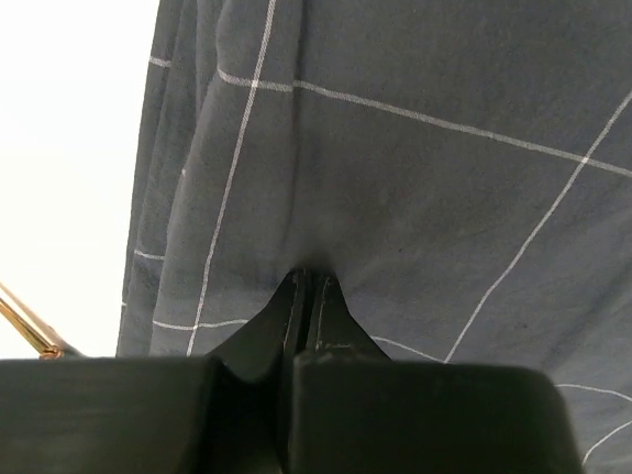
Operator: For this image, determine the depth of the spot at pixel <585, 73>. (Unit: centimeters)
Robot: 10.1 cm
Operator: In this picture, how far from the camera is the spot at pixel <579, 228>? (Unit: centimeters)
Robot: 12.7 cm
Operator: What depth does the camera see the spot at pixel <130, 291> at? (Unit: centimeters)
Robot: 15.1 cm
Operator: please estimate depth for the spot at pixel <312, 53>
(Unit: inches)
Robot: 3.9 in
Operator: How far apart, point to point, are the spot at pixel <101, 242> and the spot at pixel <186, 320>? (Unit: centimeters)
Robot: 3.7 cm
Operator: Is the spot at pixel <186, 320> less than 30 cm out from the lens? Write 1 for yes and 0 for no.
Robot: 1
